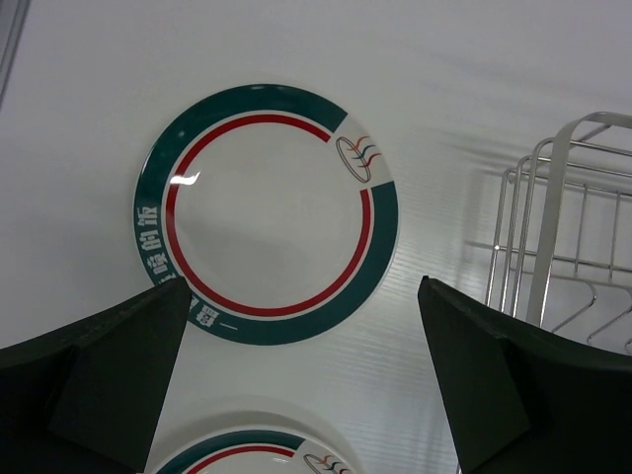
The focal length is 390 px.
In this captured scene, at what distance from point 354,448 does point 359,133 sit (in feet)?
0.832

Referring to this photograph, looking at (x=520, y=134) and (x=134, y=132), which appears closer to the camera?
(x=134, y=132)

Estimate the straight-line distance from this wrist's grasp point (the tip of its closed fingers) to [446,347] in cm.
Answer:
5.8

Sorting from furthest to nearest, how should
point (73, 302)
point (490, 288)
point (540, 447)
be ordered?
point (490, 288) → point (73, 302) → point (540, 447)

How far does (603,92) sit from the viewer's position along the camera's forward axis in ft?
1.106

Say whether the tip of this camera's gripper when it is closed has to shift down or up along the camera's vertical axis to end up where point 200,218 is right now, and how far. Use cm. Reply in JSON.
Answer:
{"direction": "up", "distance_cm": 3.3}

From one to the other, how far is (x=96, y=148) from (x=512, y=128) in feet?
1.119

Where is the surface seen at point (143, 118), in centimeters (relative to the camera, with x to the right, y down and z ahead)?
(-13.8, -9.4, 30.2)

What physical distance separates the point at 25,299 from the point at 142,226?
108 millimetres

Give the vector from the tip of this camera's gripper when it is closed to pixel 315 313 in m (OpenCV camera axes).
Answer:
(0.003, 0.041, 0.155)

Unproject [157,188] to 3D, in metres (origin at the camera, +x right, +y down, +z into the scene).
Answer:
(-0.123, -0.038, 0.293)

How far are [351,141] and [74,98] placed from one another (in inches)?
8.58

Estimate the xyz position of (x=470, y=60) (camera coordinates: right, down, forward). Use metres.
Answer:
(0.128, -0.151, 0.327)

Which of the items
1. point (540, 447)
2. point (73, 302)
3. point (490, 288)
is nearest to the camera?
point (540, 447)

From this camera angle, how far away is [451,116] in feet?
1.065

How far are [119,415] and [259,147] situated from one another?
0.241 metres

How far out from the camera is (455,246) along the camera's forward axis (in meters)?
0.324

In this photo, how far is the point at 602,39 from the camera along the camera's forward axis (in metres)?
0.338

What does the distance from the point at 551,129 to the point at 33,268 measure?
0.438 meters

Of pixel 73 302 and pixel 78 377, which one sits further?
pixel 73 302

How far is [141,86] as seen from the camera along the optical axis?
30.2cm

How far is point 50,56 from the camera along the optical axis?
0.297m

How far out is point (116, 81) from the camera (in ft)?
0.986

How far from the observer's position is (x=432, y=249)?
0.322 meters

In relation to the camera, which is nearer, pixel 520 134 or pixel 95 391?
pixel 95 391

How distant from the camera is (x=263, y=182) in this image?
30.7 cm

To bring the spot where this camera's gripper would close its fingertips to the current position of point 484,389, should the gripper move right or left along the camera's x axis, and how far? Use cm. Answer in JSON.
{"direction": "right", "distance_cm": 4.6}
